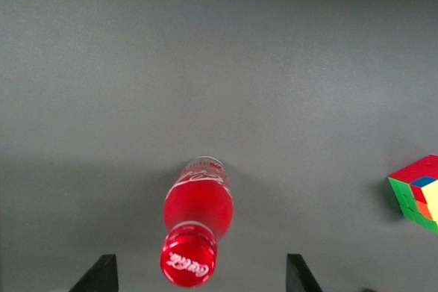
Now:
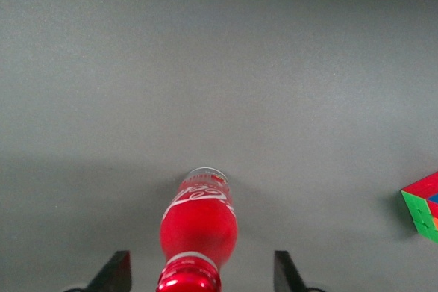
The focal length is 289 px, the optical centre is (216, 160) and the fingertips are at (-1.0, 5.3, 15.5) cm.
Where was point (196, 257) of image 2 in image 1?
[195, 225]
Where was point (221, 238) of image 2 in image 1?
[219, 213]
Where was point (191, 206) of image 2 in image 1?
[191, 186]
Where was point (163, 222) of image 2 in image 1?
[166, 201]
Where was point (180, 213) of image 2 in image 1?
[182, 192]
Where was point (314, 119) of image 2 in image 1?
[306, 111]
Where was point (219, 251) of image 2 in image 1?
[216, 222]
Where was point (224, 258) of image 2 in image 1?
[221, 229]
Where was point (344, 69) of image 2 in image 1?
[333, 63]
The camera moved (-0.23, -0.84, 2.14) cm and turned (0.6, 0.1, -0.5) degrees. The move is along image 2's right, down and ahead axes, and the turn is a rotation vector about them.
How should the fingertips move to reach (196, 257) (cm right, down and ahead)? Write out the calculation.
Same point in image 1: (195, 225)
Lens distortion: small
Corrected for the turn = (195, 225) rotated by (-0.6, -0.1, 0.5) degrees = (194, 228)
Parallax in y = 228 − 257 = -29 px
Pixels from centre = 228 − 160 = 68 px
Depth = (focal length × move down − pixels from centre × move ahead) ÷ parallax = (289 × (-0.84) − 68 × 2.14) ÷ (-29) = (-242.76 − 145.52) ÷ (-29) = -388.28 ÷ (-29) = 13.4 cm
Right of the camera = (x − centre x) × depth ÷ focal length = (196 − 216) × 13.4 ÷ 289 = -0.9 cm
Down from the camera = (y − centre y) × depth ÷ focal length = (257 − 160) × 13.4 ÷ 289 = 4.5 cm
Offset = (right, down, depth) − fingertips = (-0.9, 4.5, 13.4) − (-1.0, 5.3, 15.5) = (0.1, -0.8, -2.1) cm
Between the fingers? maybe
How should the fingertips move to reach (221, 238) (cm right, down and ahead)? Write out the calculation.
Same point in image 1: (219, 213)
Lens distortion: small
Corrected for the turn = (219, 213) rotated by (-0.6, -0.1, 0.5) degrees = (218, 216)
Parallax in y = 216 − 238 = -22 px
Pixels from centre = 216 − 160 = 56 px
Depth = (focal length × move down − pixels from centre × move ahead) ÷ parallax = (289 × (-0.84) − 56 × 2.14) ÷ (-22) = (-242.76 − 119.84) ÷ (-22) = -362.6 ÷ (-22) = 16.5 cm
Right of the camera = (x − centre x) × depth ÷ focal length = (221 − 216) × 16.5 ÷ 289 = 0.3 cm
Down from the camera = (y − centre y) × depth ÷ focal length = (238 − 160) × 16.5 ÷ 289 = 4.5 cm
Offset = (right, down, depth) − fingertips = (0.3, 4.5, 16.5) − (-1.0, 5.3, 15.5) = (1.3, -0.8, 1.0) cm
Between the fingers? maybe
